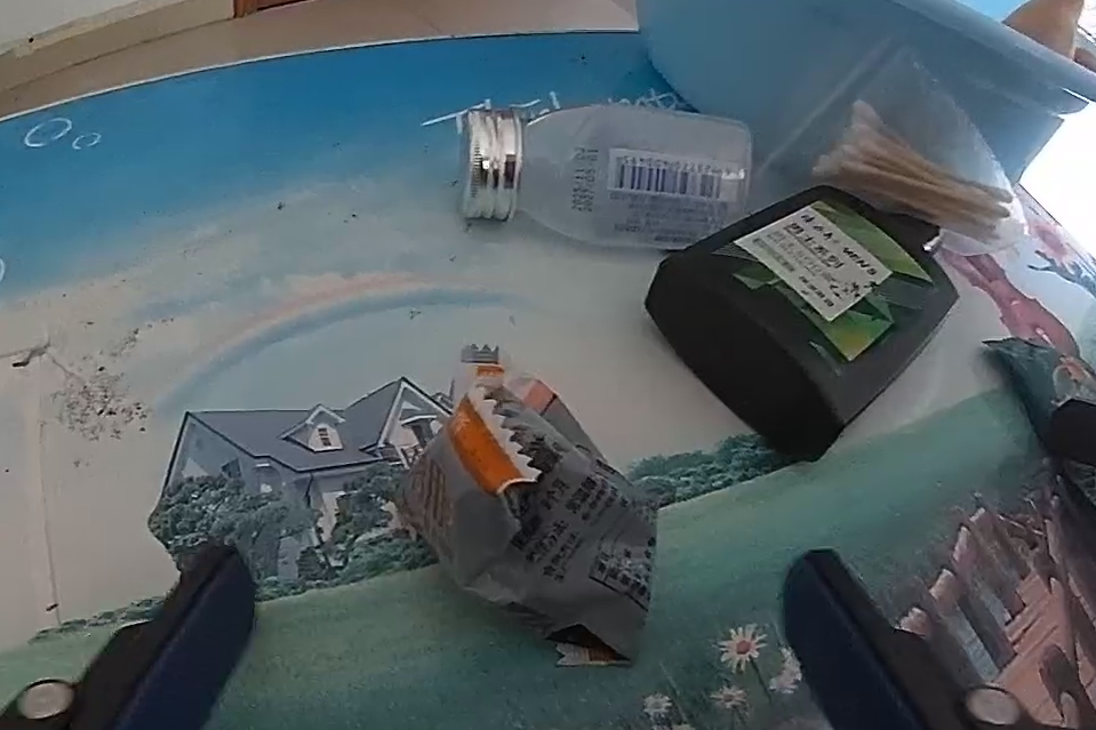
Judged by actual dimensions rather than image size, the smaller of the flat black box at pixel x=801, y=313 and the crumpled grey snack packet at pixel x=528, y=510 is the crumpled grey snack packet.
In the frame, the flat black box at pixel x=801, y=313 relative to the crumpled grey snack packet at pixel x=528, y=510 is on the right.
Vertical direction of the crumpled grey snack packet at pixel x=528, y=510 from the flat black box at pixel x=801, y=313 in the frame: down
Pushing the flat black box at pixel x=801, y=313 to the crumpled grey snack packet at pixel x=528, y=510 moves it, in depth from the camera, closer
